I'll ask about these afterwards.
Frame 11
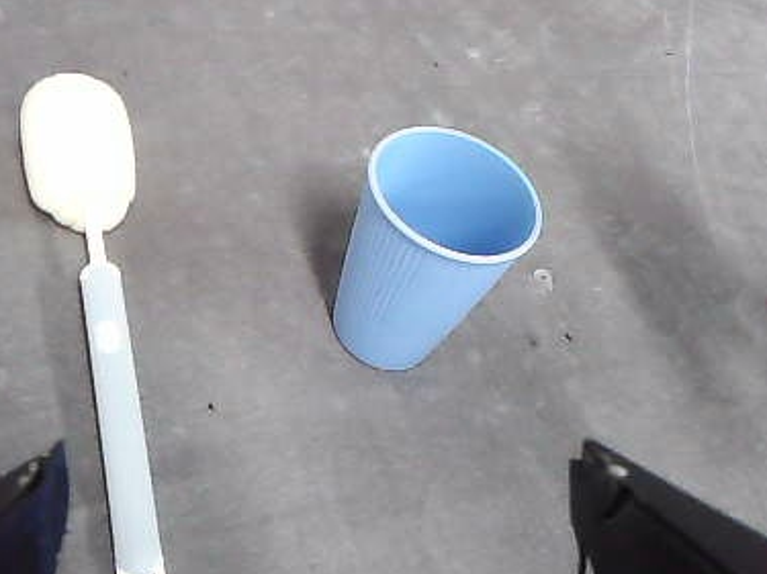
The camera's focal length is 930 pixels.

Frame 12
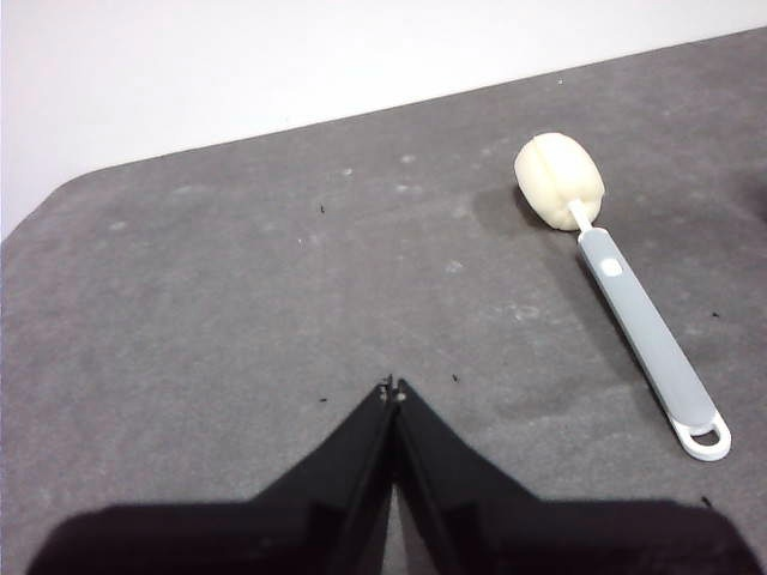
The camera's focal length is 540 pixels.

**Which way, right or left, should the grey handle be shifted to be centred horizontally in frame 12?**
left

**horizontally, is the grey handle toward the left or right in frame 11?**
left

